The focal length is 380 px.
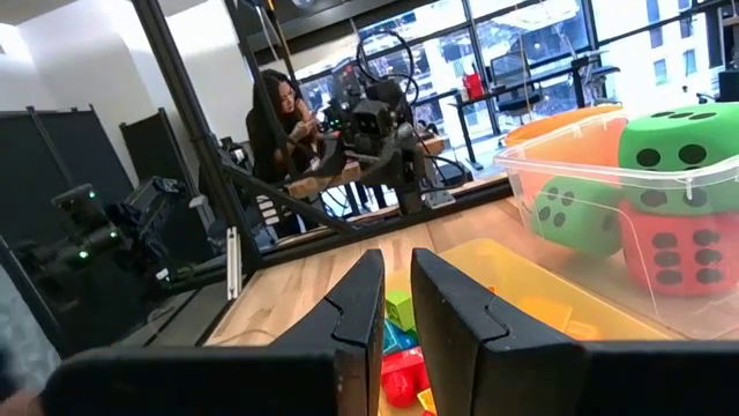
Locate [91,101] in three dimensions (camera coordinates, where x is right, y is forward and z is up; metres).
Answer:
(-2.433, 3.295, 0.935)

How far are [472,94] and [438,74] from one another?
403mm

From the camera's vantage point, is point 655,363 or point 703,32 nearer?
point 655,363

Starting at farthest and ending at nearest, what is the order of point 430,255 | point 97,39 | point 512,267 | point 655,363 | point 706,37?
1. point 706,37
2. point 97,39
3. point 512,267
4. point 430,255
5. point 655,363

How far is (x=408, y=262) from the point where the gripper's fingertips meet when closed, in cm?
50.3

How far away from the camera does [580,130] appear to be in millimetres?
485

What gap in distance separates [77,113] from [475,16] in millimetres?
3599

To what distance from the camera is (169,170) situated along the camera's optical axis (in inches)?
130.36

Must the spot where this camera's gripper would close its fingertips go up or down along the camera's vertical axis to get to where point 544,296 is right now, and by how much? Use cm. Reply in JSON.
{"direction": "down", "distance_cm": 6.4}

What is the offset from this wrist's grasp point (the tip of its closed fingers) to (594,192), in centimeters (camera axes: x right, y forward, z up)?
(19.1, 22.5, 3.2)

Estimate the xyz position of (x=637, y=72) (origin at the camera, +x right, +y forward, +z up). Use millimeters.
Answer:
(2741, 3799, 1371)

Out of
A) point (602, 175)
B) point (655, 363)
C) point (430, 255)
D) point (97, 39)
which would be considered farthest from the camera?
point (97, 39)

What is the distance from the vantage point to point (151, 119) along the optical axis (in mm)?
3261

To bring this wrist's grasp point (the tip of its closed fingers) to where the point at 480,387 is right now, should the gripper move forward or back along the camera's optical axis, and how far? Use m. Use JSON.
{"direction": "back", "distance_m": 0.049}

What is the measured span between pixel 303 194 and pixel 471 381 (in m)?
0.678

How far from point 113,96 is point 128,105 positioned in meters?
0.147

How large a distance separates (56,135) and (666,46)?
541.5 centimetres

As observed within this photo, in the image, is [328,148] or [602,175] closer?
[602,175]

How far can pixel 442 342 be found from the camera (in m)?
0.078

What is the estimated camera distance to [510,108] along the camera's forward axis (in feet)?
12.705

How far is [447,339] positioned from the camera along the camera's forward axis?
0.075 meters

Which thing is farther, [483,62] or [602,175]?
[483,62]

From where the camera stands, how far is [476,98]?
12.332ft

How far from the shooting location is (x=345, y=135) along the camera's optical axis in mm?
613

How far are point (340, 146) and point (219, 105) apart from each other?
3.421 metres

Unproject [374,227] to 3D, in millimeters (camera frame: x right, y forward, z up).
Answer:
(13, 773, -40)

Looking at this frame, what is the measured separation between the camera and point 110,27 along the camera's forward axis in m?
3.173
